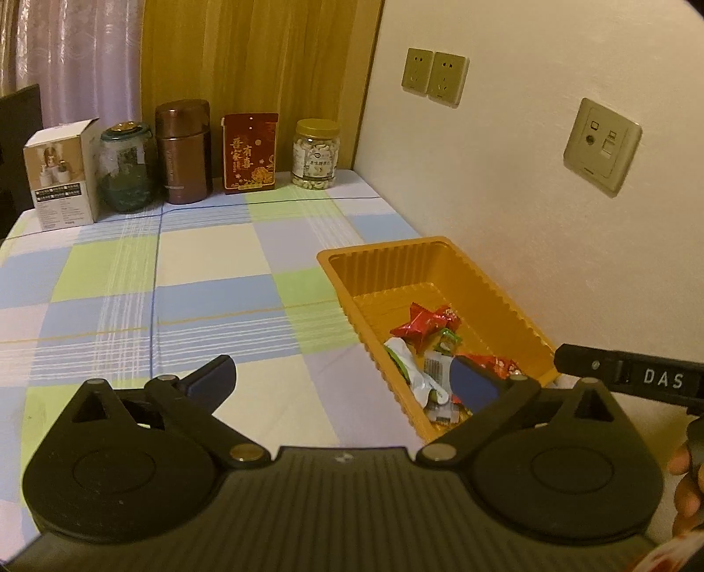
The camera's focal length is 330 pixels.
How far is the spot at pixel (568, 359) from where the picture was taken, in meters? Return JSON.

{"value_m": 0.164}

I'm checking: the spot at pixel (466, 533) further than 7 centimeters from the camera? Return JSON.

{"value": false}

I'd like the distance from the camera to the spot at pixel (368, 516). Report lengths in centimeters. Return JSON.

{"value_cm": 4.4}

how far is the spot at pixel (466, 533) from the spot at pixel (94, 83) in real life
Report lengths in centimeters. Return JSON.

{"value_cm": 166.7}

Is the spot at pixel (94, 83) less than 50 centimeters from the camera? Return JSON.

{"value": false}

